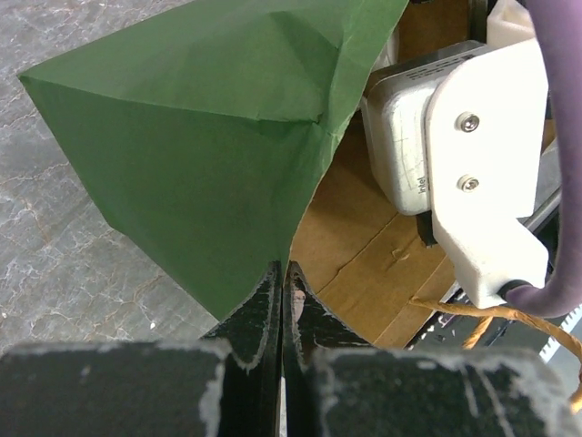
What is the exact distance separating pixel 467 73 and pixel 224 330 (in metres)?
0.085

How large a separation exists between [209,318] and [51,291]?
126 mm

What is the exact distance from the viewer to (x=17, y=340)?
289mm

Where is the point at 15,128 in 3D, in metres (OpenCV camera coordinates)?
(-0.230, -0.075, 0.323)

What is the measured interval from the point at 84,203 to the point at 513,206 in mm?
319

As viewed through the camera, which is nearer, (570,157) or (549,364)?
(570,157)

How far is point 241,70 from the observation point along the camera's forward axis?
0.392 feet

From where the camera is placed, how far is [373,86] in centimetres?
11.4

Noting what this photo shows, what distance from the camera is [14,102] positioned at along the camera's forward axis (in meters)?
0.328

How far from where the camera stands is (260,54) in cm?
11.7

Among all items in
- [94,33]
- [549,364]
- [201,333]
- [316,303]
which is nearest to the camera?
[316,303]

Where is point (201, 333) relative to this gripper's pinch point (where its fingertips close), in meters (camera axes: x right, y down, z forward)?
(-0.074, 0.079, 0.186)

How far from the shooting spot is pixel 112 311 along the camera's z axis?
315 mm

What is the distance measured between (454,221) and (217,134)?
7.8cm

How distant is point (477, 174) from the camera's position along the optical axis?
0.114 metres

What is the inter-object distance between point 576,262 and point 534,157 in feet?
0.156

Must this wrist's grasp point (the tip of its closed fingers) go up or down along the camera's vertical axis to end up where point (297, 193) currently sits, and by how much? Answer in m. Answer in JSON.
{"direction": "up", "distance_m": 0.026}

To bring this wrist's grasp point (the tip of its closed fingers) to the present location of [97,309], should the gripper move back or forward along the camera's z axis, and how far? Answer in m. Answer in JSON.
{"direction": "forward", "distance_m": 0.163}

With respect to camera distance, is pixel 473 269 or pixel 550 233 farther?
pixel 550 233

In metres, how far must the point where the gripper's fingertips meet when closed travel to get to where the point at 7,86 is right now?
0.325

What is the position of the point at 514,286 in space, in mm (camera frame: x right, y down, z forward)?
(61, 19, 108)

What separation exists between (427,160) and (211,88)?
0.070m

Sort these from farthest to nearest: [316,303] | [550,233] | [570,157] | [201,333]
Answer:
1. [550,233]
2. [201,333]
3. [316,303]
4. [570,157]

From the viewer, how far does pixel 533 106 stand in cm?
10.4

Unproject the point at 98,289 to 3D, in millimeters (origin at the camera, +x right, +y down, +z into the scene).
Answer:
(-156, 57, 316)

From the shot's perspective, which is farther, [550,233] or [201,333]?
[550,233]

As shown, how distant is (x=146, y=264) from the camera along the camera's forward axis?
33.3cm
